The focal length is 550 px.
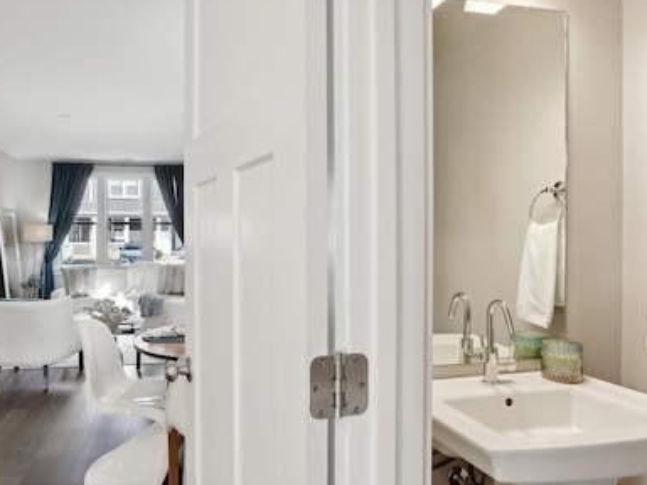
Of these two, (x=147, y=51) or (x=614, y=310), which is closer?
(x=614, y=310)

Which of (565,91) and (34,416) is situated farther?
(34,416)

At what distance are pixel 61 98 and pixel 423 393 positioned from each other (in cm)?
510

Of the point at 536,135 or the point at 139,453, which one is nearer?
the point at 536,135

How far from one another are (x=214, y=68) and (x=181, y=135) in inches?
226

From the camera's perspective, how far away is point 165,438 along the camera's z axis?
281 cm

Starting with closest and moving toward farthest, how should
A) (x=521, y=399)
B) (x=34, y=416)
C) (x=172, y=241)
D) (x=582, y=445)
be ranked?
(x=582, y=445) < (x=521, y=399) < (x=34, y=416) < (x=172, y=241)

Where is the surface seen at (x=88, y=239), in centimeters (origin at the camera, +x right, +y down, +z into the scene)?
(-408, -4, 920)

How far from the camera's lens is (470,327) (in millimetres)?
1668

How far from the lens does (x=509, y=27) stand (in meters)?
1.71

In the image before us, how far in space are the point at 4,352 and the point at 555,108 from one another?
418 centimetres

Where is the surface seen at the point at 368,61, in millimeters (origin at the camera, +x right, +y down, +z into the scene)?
(58, -247, 761)

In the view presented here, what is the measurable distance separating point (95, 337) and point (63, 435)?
3.03 ft

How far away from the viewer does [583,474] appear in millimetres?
1137

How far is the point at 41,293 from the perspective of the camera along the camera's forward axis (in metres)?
8.64

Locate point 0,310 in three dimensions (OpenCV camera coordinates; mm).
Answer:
(-2481, 524, 4018)

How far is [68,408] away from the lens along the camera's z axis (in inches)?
147

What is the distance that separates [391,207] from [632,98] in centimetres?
138

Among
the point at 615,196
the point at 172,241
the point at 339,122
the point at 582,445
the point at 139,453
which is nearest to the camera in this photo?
the point at 339,122

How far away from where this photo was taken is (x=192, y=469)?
1385mm

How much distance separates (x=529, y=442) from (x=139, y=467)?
7.17ft

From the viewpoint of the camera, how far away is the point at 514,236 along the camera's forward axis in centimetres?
171

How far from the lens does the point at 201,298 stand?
1.33 m
